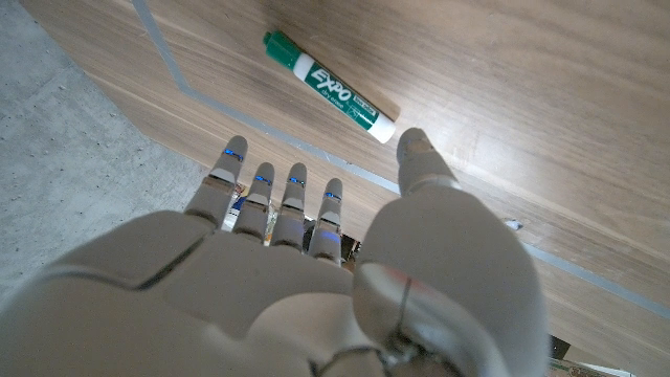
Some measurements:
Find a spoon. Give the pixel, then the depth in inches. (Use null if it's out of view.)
null

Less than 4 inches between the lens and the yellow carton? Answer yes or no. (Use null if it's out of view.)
null

